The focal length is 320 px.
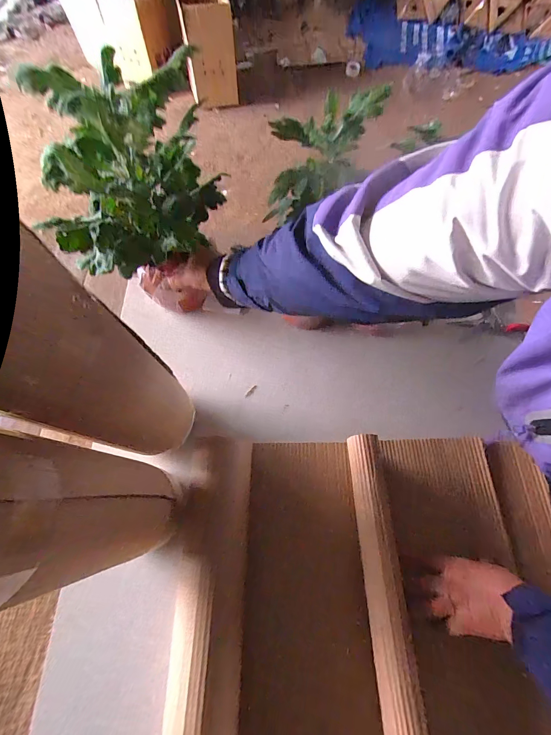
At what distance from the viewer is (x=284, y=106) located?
2.06 metres

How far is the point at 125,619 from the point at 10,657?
16.9cm

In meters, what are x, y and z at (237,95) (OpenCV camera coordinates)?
(-0.255, -1.813, 2.154)

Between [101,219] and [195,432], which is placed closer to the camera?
[101,219]

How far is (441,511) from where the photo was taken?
497mm

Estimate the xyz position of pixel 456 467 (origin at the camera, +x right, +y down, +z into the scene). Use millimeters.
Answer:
(292, 161, 521)

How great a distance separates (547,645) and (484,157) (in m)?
0.44

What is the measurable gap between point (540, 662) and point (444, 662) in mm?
198

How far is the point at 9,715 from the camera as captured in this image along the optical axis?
1.450ft

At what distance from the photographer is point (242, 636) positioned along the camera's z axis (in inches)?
18.83

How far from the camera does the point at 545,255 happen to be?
0.560 ft

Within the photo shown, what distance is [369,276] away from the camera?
26.0cm

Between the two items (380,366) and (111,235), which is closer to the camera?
(111,235)

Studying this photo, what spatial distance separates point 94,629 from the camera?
0.47 m

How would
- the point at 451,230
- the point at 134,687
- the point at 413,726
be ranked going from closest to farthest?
the point at 451,230
the point at 413,726
the point at 134,687

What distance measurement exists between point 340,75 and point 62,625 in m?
2.90

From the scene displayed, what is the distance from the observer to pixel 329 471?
555 millimetres

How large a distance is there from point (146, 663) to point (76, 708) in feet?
0.32

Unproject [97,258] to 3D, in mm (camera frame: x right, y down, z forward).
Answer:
(-253, -155, 458)

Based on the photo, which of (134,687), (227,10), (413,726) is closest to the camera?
(413,726)

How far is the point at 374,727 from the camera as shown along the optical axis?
1.433 feet

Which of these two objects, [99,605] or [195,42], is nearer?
[99,605]

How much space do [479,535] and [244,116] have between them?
2600mm
